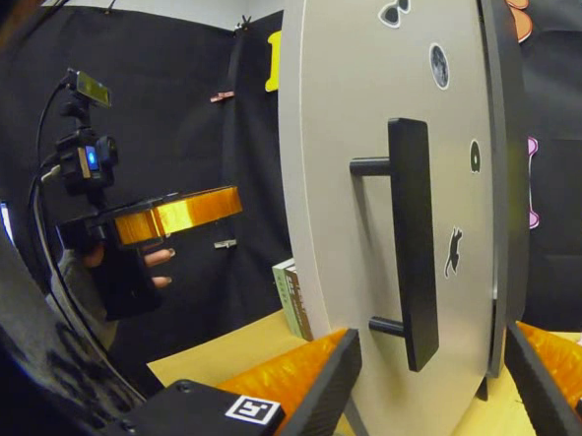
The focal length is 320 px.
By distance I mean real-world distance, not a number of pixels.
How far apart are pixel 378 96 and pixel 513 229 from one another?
370 mm

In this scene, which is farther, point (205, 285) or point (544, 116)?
point (205, 285)

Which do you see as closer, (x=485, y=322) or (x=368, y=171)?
(x=368, y=171)

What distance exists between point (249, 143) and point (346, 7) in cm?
126.6

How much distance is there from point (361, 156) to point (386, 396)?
161mm

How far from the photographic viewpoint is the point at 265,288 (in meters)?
1.453

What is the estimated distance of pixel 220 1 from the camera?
1305 millimetres

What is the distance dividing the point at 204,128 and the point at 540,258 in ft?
4.772

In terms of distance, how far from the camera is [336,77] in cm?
12.3

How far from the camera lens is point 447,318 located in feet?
0.795

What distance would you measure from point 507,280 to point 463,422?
1.173ft

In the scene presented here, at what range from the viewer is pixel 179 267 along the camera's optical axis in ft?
4.474

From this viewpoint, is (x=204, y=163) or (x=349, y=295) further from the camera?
(x=204, y=163)

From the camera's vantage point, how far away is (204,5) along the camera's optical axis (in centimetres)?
125.3

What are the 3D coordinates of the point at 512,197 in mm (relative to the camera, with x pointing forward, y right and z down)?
(360, 307, -29)

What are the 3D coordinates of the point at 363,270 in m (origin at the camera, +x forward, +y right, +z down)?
(0.145, 0.033, 0.028)

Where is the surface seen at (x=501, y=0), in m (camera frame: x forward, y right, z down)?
(0.343, 0.329, -0.454)

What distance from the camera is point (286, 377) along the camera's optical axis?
0.108 metres

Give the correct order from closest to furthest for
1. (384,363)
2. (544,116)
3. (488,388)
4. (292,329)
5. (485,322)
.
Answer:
(384,363) → (485,322) → (488,388) → (544,116) → (292,329)

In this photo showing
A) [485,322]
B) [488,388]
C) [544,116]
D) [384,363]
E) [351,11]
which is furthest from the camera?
[544,116]

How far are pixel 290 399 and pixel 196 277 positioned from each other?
1421 millimetres

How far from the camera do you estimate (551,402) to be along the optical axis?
56 millimetres

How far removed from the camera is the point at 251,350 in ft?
2.883
